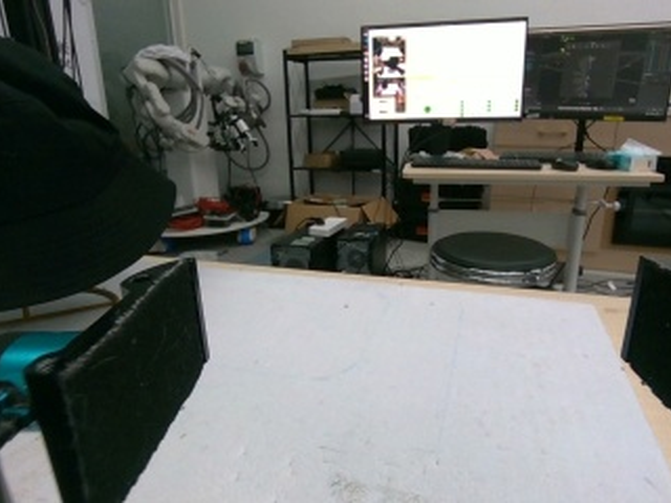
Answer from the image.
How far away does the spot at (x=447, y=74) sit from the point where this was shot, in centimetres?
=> 169 cm.
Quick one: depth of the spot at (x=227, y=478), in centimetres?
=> 24 cm.
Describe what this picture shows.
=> A gripper's black jaws frame a mostly bare white tabletop with a black hat at the left, while a robot arm, shelves, a stool and a desk with two monitors stand in the room behind.
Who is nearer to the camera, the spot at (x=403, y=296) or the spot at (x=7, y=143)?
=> The spot at (x=7, y=143).
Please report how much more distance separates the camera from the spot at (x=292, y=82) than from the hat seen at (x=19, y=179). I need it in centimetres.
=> 306 cm.
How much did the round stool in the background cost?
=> The photo doesn't show the stool's price, so I can't tell.
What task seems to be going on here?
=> A gripper seems to be handling or approaching a black hat at a white-topped table, though the exact goal isn't clear.
